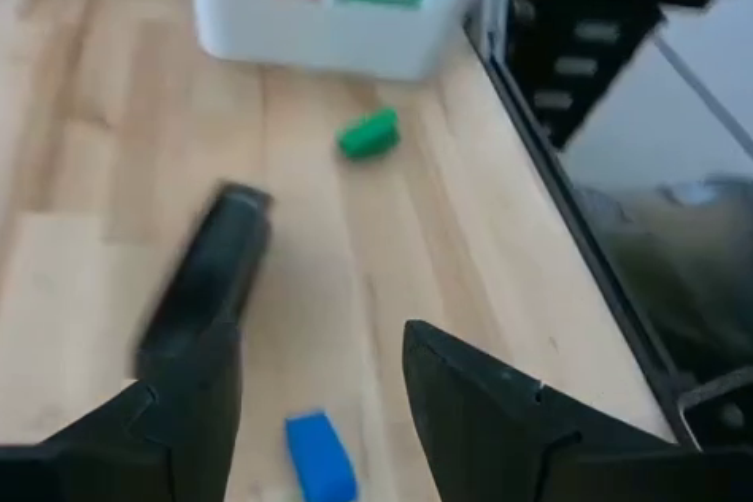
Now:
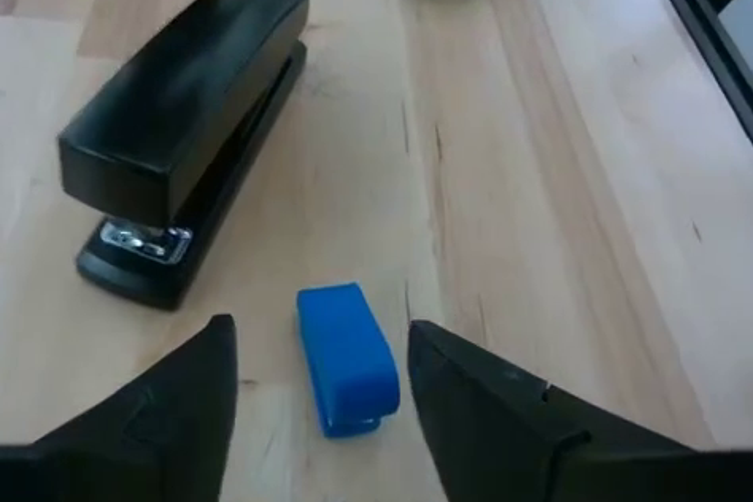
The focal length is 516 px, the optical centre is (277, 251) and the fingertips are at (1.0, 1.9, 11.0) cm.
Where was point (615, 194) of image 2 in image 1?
[498, 319]
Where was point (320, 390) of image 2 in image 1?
[306, 489]
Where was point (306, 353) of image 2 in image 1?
[294, 464]
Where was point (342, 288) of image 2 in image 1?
[314, 417]
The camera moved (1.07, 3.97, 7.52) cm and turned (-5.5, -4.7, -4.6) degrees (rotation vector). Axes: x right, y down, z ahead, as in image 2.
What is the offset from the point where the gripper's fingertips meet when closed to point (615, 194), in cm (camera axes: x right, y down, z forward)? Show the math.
Same point in image 1: (498, 319)
Lens distortion: small
Corrected for the turn = (498, 319) rotated by (5.5, 4.7, 4.6) degrees = (543, 290)
Disparity in y = 290 - 194 = 96 px
Pixels from centre = 290 - 251 = 39 px
Depth = (focal length * move down - pixels from centre * move ahead) / disparity = (516 * 3.97 - 39 * 7.52) / 96 = (2048.52 - 293.28) / 96 = 1755.24 / 96 = 18.3 cm
Right of the camera = (x - centre x) * depth / focal length = (615 - 277) * 18.3 / 516 = 12.0 cm
Down from the camera = (y - centre y) * depth / focal length = (194 - 251) * 18.3 / 516 = -2.0 cm
From the fingertips = (right, down, depth) - fingertips = (12.0, -2.0, 18.3) - (1.0, 1.9, 11.0) = (11.0, -3.9, 7.3) cm
Between the fingers? no
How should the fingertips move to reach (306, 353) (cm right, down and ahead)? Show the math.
Same point in image 1: (294, 464)
Lens distortion: small
Corrected for the turn = (294, 464) rotated by (5.5, 4.7, 4.6) degrees = (321, 411)
Disparity in y = 411 - 353 = 58 px
Pixels from centre = 411 - 251 = 160 px
Depth = (focal length * move down - pixels from centre * move ahead) / disparity = (516 * 3.97 - 160 * 7.52) / 58 = (2048.52 - 1203.2) / 58 = 845.32 / 58 = 14.6 cm
Right of the camera = (x - centre x) * depth / focal length = (306 - 277) * 14.6 / 516 = 0.8 cm
Down from the camera = (y - centre y) * depth / focal length = (353 - 251) * 14.6 / 516 = 2.9 cm
From the fingertips = (right, down, depth) - fingertips = (0.8, 2.9, 14.6) - (1.0, 1.9, 11.0) = (-0.2, 1.0, 3.6) cm
Between the fingers? no
